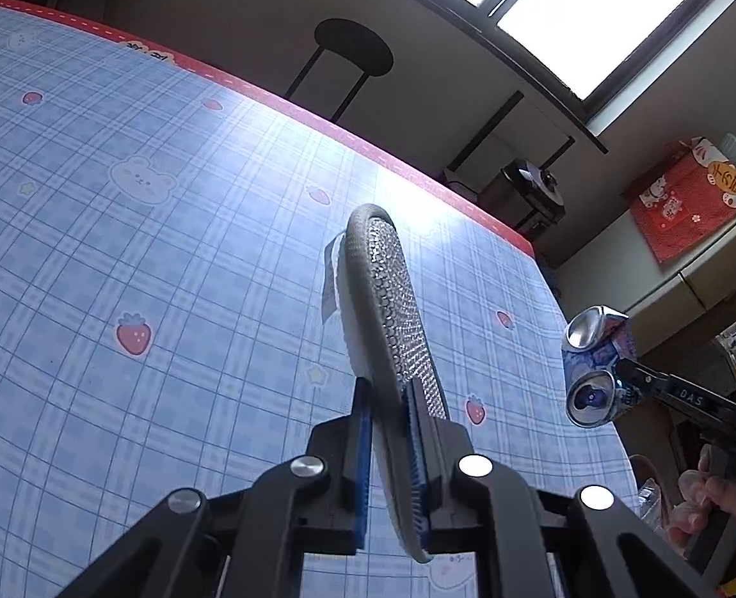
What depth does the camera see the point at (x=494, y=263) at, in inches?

I'd estimate 21.3 in.

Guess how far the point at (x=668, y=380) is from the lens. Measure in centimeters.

Looks like 22.4 cm.

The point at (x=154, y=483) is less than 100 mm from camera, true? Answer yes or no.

No

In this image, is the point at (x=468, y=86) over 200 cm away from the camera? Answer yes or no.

No

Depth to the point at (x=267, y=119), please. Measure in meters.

I'd estimate 0.449 m.

